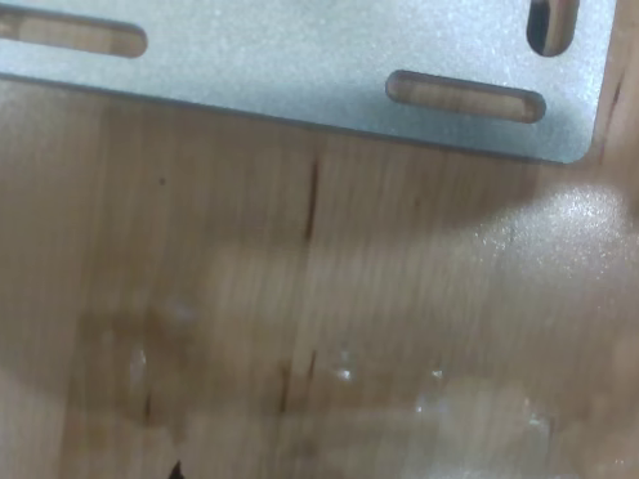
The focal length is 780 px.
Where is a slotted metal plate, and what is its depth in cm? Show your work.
Pixel: (309, 66)
Endpoints: (47, 81), (602, 81)
Size in the image = 602 - 47 = 555 px
Actual size ≈ 10.6 cm
Distance = focal length * actual size / size in the image = 780 * 10.6 / 555 = 14.9 cm
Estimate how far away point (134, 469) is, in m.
0.167
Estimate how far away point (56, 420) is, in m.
0.165
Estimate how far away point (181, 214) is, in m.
0.159
